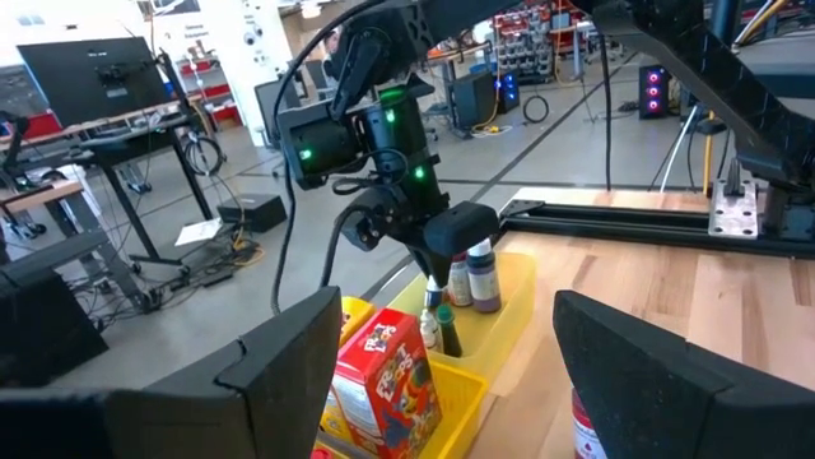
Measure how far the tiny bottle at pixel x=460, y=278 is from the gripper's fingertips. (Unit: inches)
around 16.0 in
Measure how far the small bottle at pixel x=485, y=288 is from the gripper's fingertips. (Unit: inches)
around 15.7 in
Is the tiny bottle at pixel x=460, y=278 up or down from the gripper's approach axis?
down
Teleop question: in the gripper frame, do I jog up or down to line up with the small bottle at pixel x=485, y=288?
down
